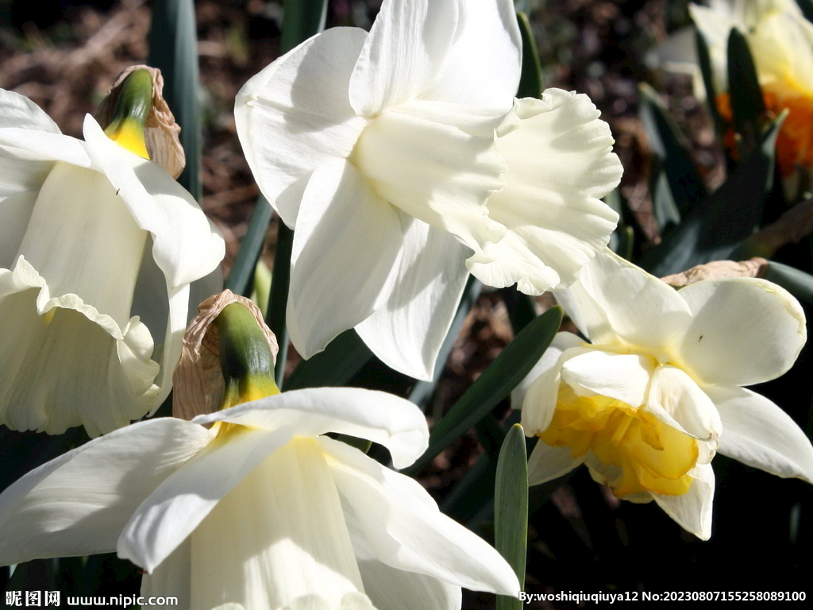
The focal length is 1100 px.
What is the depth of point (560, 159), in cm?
22.4
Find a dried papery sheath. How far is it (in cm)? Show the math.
Pixel: (206, 357)
Endpoints: (179, 415), (244, 297)
Span in the image = sqrt((244 - 179)^2 + (415 - 297)^2) = 135 px
Actual span: about 2.4 cm
Distance = focal length * actual span / span in the image = 1100 * 2.4 / 135 = 19.6 cm
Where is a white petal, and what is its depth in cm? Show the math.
Pixel: (337, 417)
Endpoints: (196, 417), (427, 427)
Span in the image = sqrt((427 - 196)^2 + (427 - 417)^2) = 231 px
Actual span: about 3.6 cm
Distance = focal length * actual span / span in the image = 1100 * 3.6 / 231 = 17.1 cm
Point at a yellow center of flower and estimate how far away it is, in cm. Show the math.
Pixel: (623, 443)
Endpoints: (555, 411), (690, 477)
Span in the image = sqrt((690 - 555)^2 + (477 - 411)^2) = 150 px
Actual span: about 3.1 cm
Distance = focal length * actual span / span in the image = 1100 * 3.1 / 150 = 22.7 cm
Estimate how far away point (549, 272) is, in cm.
21.6
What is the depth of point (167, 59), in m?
0.279
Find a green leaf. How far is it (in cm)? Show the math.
Pixel: (494, 383)
Endpoints: (409, 472), (560, 308)
Span in the image = sqrt((560 - 409)^2 + (472 - 308)^2) = 223 px
Actual span: about 4.7 cm
Distance = focal length * actual span / span in the image = 1100 * 4.7 / 223 = 23.2 cm
